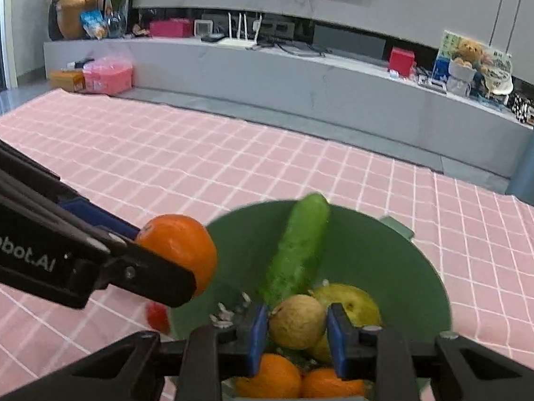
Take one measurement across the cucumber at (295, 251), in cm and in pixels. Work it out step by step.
Physical size ≈ 3.4 cm
Edges: (277, 244), (318, 261)
Size in pixels = √((318 - 277)² + (261 - 244)²) = 44 px
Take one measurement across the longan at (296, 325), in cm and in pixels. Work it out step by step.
Physical size ≈ 2.5 cm
Edges: (295, 350), (299, 294)
Size in pixels = √((299 - 295)² + (350 - 294)²) = 56 px
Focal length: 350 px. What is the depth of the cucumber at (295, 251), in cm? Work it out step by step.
Depth = focal length · physical size / size in pixels = 350 · 3.4 / 44 = 27.0 cm
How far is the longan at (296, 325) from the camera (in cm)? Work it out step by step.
Depth = focal length · physical size / size in pixels = 350 · 2.5 / 56 = 15.6 cm
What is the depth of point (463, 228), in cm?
45.1
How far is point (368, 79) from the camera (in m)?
1.55
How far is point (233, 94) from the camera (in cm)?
179.1
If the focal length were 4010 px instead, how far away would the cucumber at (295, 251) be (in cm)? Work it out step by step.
Depth = focal length · physical size / size in pixels = 4010 · 3.4 / 44 = 309.9 cm
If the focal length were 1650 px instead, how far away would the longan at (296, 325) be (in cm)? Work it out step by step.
Depth = focal length · physical size / size in pixels = 1650 · 2.5 / 56 = 73.7 cm
